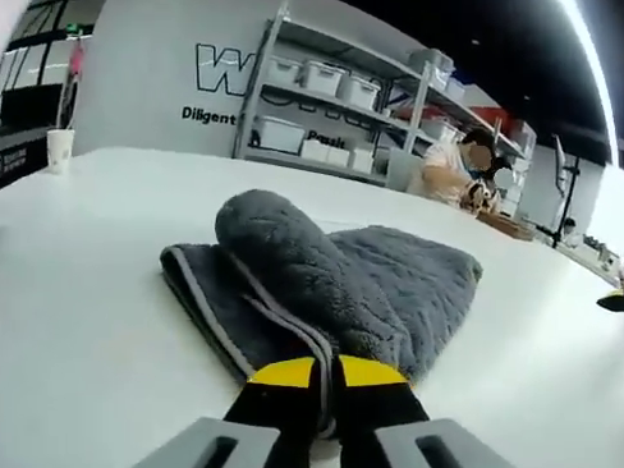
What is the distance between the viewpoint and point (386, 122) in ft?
7.572

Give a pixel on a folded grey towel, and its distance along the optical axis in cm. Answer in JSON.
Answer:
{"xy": [344, 283], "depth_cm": 14.7}

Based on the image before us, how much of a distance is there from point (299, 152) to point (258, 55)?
3.541 feet

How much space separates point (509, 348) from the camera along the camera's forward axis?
0.657ft

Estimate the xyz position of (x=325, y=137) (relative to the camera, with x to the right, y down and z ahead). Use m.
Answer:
(0.138, -1.036, 2.779)

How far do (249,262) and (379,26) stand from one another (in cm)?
342.5

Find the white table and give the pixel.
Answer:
(50, 276)

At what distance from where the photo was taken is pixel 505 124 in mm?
3679

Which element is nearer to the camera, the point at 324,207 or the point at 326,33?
the point at 324,207

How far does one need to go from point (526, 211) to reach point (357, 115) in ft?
13.555

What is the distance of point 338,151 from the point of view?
98.93 inches

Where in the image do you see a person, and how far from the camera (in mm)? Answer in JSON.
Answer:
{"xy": [459, 168], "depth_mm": 1409}

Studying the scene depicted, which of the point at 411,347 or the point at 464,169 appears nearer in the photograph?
the point at 411,347

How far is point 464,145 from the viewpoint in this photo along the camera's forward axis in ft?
4.431

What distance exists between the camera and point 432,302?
0.205 m

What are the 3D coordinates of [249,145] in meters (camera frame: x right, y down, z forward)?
(-0.541, -0.768, 2.219)

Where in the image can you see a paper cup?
(60, 150)

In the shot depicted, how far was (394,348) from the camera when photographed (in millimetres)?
128

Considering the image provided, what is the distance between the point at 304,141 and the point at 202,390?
235.1 centimetres

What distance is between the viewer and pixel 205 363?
0.133 metres

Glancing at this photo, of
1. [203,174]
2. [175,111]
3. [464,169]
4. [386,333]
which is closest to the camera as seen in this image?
[386,333]
